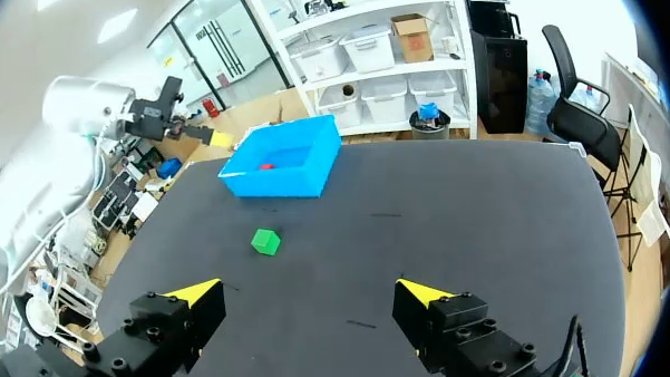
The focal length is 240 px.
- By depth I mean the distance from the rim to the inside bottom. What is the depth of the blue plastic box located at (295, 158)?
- 0.067 m
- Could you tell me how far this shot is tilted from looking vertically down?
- 48°
